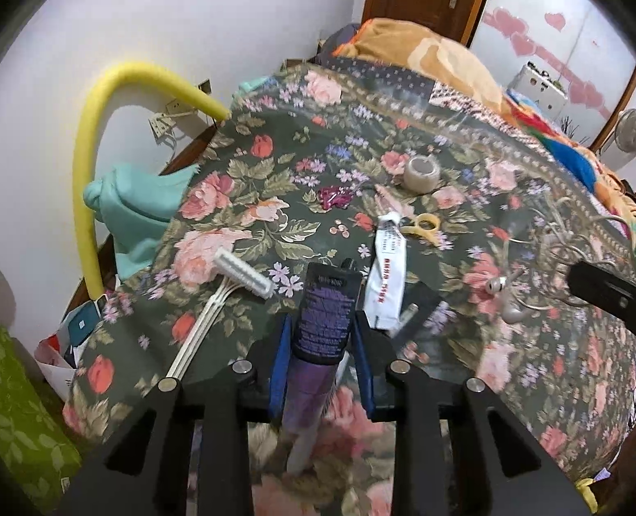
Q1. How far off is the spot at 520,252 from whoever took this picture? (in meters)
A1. 0.224 m

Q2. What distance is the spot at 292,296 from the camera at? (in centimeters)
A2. 15.8 cm

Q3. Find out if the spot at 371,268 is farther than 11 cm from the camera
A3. Yes

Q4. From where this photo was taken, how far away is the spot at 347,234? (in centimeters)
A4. 18.7 cm

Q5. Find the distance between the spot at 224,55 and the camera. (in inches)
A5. 28.6 in

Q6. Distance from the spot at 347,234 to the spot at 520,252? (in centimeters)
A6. 21.7 cm

